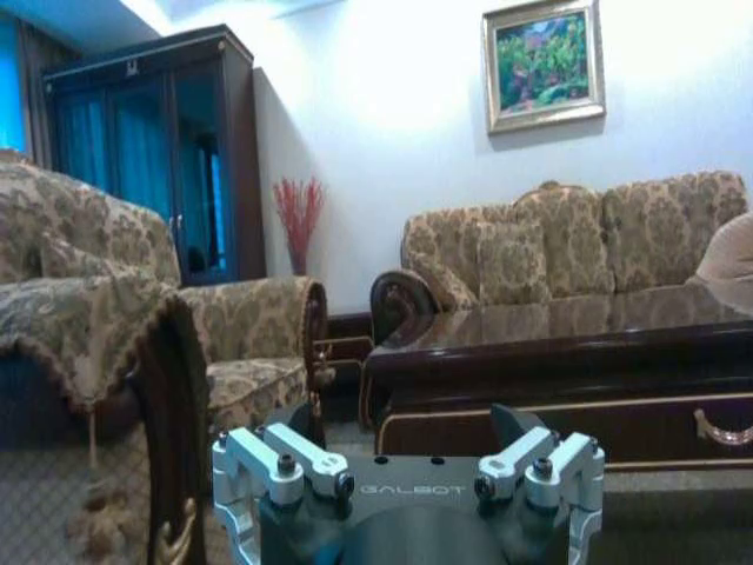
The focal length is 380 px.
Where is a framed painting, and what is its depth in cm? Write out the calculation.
Pixel: (542, 46)
Edges: (486, 69), (601, 60)
Apparent size = √((601 − 486)² + (69 − 60)²) = 115 px
Real size ≈ 76.9 cm
Distance = focal length × real size ÷ apparent size = 380 × 76.9 ÷ 115 = 254.1 cm
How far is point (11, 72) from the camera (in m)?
2.80
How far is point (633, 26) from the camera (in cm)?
259.2
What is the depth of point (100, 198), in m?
1.38
